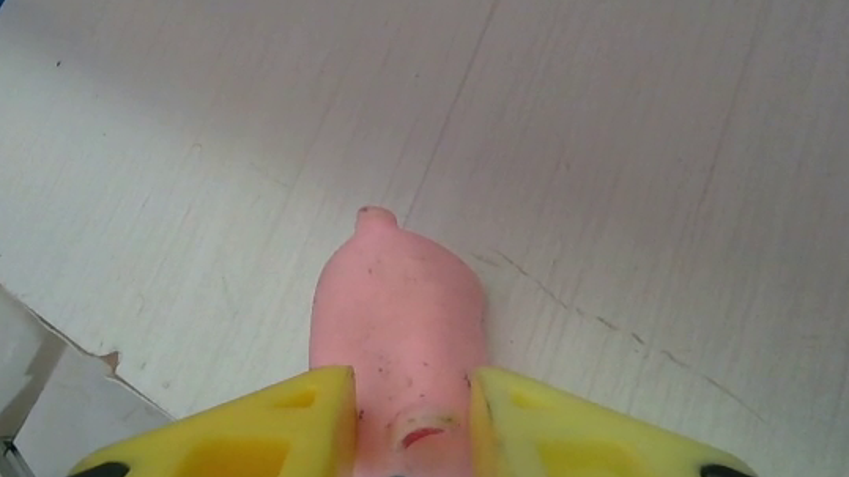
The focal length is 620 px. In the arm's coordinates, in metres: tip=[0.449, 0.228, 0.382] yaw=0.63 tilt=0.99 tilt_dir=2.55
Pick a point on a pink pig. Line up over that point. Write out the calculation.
Pink pig: pixel (397, 314)
Where the gripper would land: (415, 397)
Error right in the image ≈ 0.000 m
Error up in the image ≈ 0.011 m
Image right, in the arm's axes = (cos(yaw), sin(yaw)) = (cos(0.63), sin(0.63)) = (0.808, 0.589)
Image up, in the arm's axes = (-sin(yaw), cos(yaw)) = (-0.589, 0.808)
Move = error right * image right + error up * image up = 0.000 * (0.808, 0.589) + 0.011 * (-0.589, 0.808) = (-0.006, 0.009) m
New position = tip + move = (0.449, 0.228) + (-0.006, 0.009) = (0.443, 0.237) m
Distance to move = sqrt((-0.006)^2 + 0.009^2) = 0.011 m
Lined up before moving (within 0.02 m)? 0.011 < 0.02, so yes
